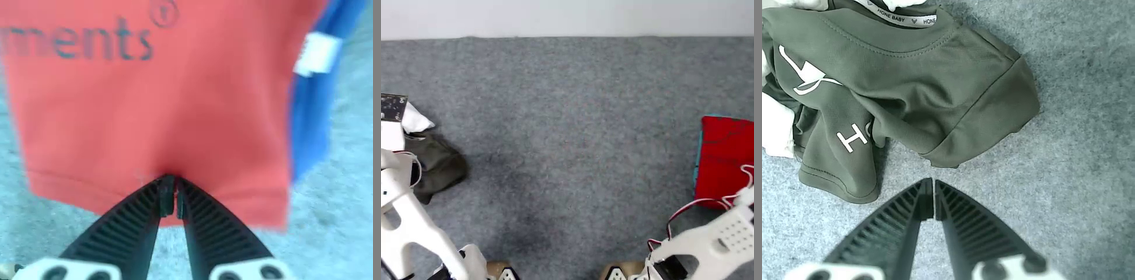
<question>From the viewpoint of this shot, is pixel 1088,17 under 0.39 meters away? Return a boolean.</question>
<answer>True</answer>
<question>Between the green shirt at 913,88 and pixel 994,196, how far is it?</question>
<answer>~0.121 meters</answer>
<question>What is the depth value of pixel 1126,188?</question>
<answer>0.217 meters or so.</answer>
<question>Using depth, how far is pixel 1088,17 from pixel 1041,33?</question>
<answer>0.037 meters</answer>
